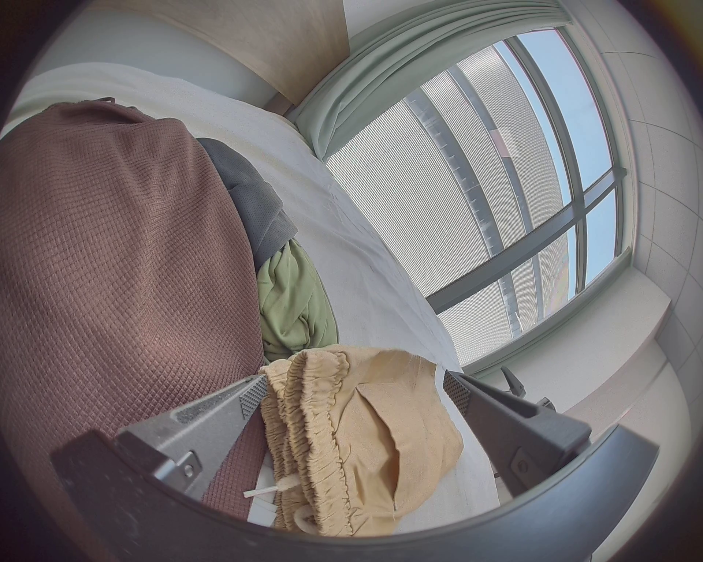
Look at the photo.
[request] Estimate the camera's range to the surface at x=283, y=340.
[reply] around 140 mm
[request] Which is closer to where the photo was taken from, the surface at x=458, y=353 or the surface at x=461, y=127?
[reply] the surface at x=461, y=127
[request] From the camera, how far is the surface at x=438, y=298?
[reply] around 1435 mm
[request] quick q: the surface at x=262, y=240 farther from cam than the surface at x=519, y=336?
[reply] no
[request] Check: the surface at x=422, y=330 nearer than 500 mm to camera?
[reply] no
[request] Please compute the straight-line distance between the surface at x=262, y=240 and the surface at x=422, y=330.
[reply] around 668 mm
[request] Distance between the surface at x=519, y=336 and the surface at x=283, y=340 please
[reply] around 2319 mm
